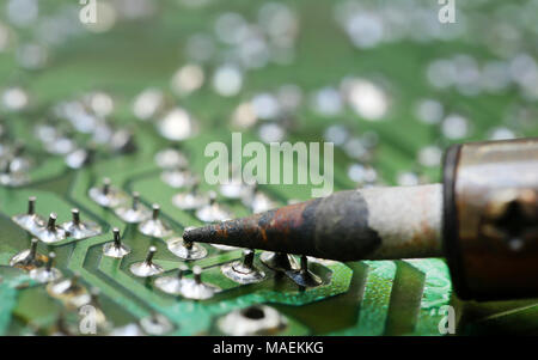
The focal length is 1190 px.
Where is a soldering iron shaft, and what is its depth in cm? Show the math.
Position in the image: (342, 225)
Endpoints: (184, 237), (440, 218)
Apparent size = √((440 - 184)² + (237 - 218)²) = 257 px
Physical size ≈ 1.5 cm
Distance from the camera = focal length · physical size / apparent size = 1190 · 1.5 / 257 = 6.9 cm
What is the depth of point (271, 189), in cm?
8.8
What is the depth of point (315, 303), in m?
0.073
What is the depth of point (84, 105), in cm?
9.9
